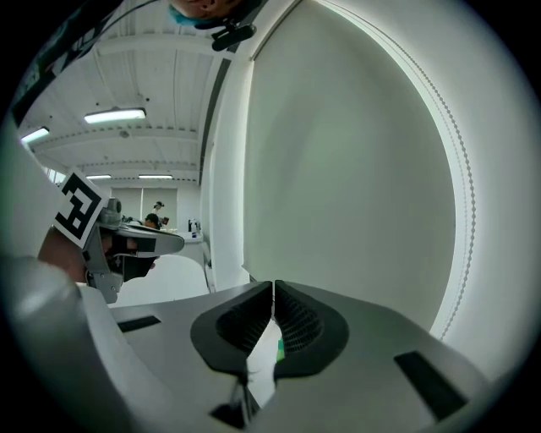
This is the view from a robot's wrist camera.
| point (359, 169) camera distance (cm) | 21.7 |
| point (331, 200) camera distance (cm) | 28.0 |
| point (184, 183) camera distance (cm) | 505.4 |
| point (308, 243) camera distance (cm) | 35.1 |
